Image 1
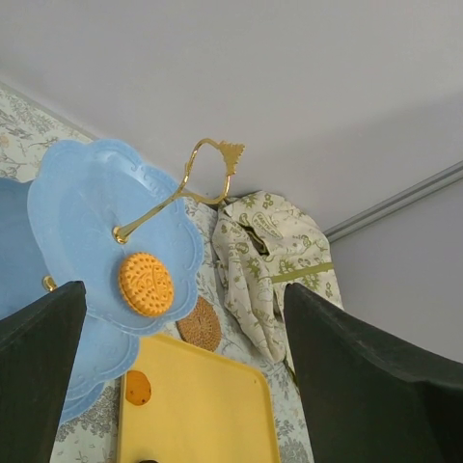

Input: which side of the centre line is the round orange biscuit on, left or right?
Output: Left
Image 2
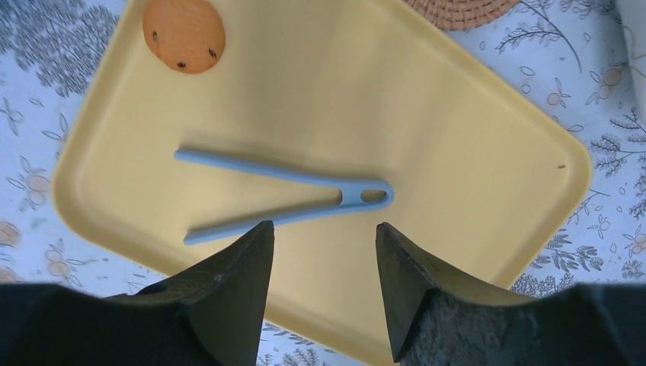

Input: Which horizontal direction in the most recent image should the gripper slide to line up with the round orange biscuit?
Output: Left
